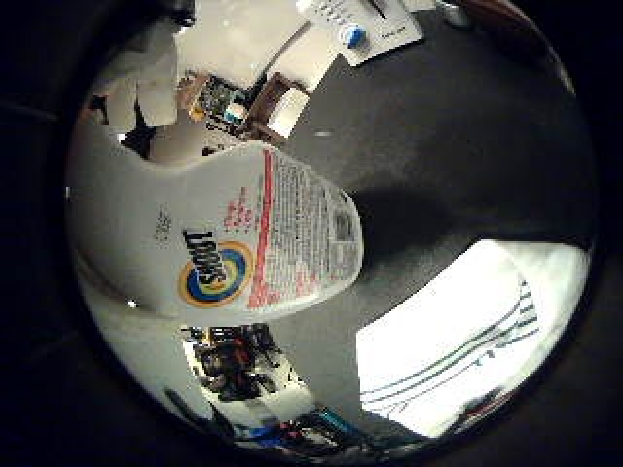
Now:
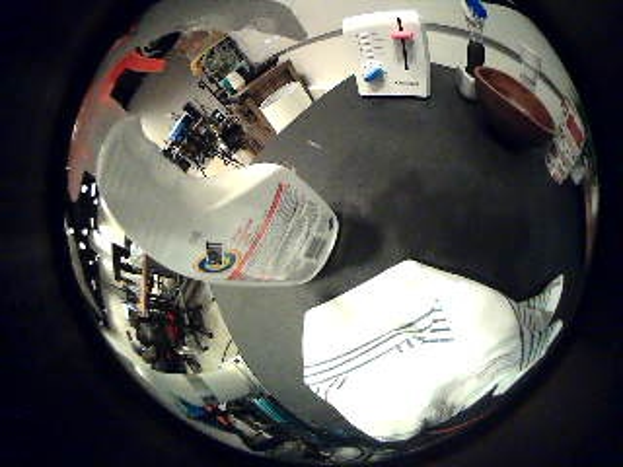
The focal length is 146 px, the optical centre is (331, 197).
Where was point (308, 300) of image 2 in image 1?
[357, 316]
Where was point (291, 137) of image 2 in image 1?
[298, 136]
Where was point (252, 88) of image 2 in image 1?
[253, 111]
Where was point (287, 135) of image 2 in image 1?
[294, 136]
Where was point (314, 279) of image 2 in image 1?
[359, 290]
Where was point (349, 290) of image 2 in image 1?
[405, 299]
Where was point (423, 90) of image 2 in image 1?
[414, 33]
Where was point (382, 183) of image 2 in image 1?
[413, 146]
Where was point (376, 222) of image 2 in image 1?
[422, 198]
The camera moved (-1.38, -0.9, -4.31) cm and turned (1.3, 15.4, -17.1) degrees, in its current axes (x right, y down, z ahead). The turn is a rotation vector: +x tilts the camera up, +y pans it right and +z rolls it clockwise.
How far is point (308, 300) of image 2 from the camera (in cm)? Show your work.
In image 1: (357, 316)
Lens distortion: too large to triangulate
Depth ≈ 15.9 cm
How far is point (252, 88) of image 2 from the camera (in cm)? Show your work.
In image 1: (253, 111)
Lens distortion: too large to triangulate
Depth ≈ 68.0 cm
